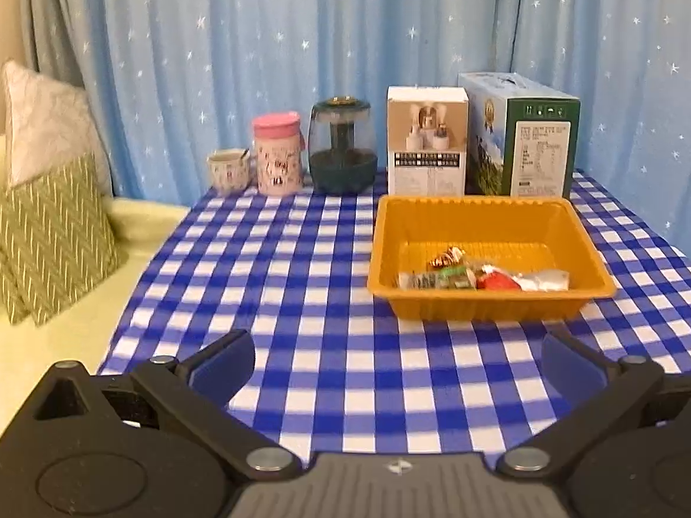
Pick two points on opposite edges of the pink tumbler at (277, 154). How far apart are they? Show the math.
Actual size ≈ 8.7 cm
Opposite edges: (254, 156), (301, 153)
Size in the image = √((301 - 254)² + (156 - 153)²) = 47 px
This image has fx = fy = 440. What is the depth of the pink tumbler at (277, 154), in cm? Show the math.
Depth = focal length · actual size / size in the image = 440 · 8.7 / 47 = 81.4 cm
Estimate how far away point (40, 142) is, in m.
0.93
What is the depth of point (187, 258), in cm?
59.5
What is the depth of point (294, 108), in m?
1.04
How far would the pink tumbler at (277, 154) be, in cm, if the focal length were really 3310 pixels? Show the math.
Depth = focal length · actual size / size in the image = 3310 · 8.7 / 47 = 612.7 cm
